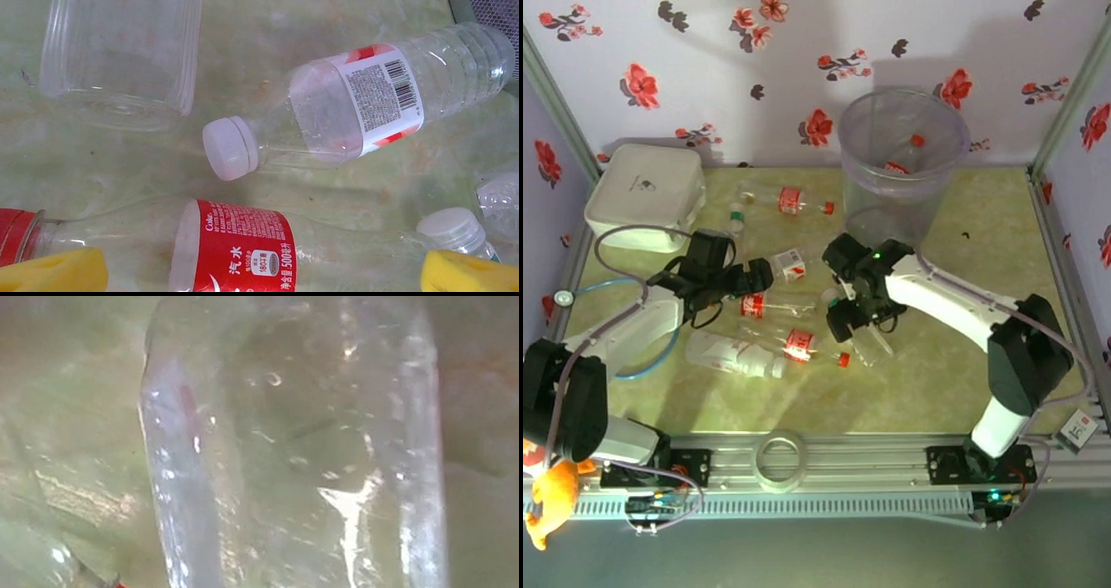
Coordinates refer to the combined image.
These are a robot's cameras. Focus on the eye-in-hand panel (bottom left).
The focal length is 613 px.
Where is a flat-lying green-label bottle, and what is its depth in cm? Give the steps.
Pixel: (298, 527)
Endpoints: (147, 459), (437, 441)
Apparent size = sqrt((437 - 147)^2 + (459 - 441)^2) = 291 px
Physical size ≈ 8.4 cm
Depth = focal length * physical size / apparent size = 613 * 8.4 / 291 = 17.7 cm
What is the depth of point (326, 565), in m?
0.18
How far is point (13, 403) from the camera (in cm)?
17.0
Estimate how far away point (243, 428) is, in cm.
17.1
